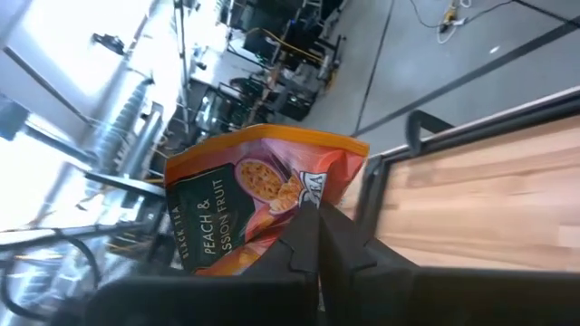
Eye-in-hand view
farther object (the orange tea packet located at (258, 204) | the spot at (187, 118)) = spot at (187, 118)
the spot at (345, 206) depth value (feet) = 2.5
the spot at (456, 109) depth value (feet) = 5.8
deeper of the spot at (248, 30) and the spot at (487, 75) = spot at (248, 30)
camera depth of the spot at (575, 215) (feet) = 1.0
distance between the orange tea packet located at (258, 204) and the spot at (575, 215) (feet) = 1.2
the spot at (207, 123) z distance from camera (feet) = 16.9
